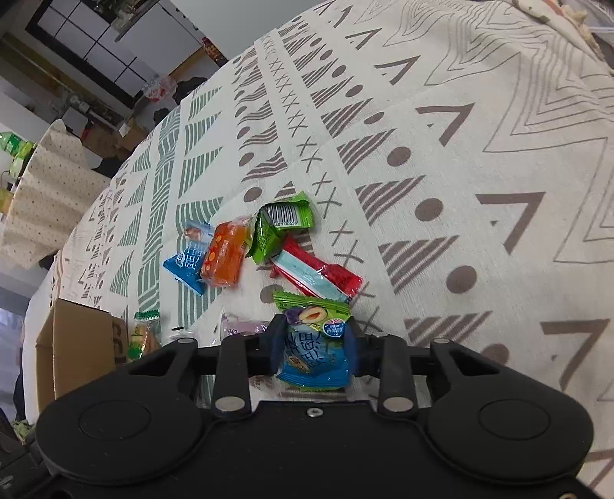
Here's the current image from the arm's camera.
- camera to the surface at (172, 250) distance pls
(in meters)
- I'd estimate 0.277 m.
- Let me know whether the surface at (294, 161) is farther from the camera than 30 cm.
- No.
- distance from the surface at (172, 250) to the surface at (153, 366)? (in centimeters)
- I'd say 23.1 cm.
